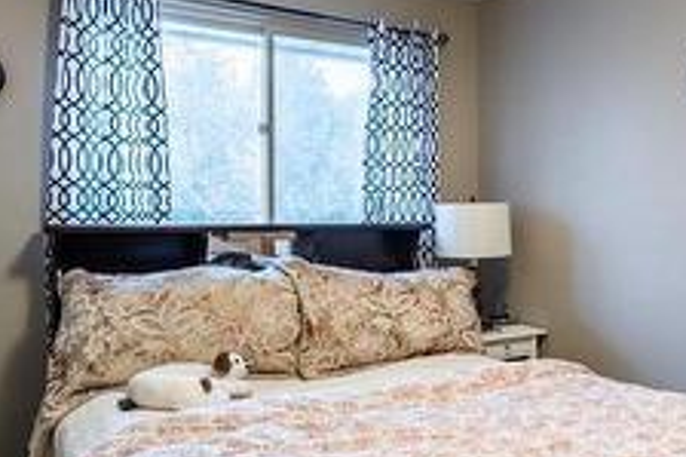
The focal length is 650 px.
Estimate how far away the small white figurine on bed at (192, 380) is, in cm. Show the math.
Endpoints: (119, 399), (249, 371)
Physical span ≈ 39.4 cm
Span in pixels = √((249 − 119)² + (399 − 371)²) = 133 px
Depth = focal length × physical span / span in pixels = 650 × 39.4 / 133 = 192.6 cm
